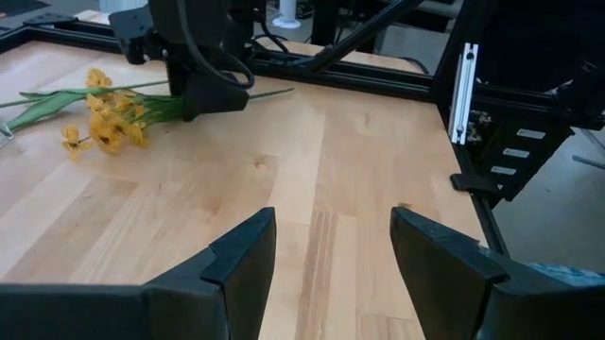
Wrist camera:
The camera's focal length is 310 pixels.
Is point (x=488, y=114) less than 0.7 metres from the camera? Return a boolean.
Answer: True
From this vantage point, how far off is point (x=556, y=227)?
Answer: 1.54 metres
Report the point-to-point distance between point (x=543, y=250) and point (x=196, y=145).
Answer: 1.66 metres
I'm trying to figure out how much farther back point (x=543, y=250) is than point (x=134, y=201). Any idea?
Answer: 1.10 metres
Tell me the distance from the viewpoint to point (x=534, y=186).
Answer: 1.76 metres
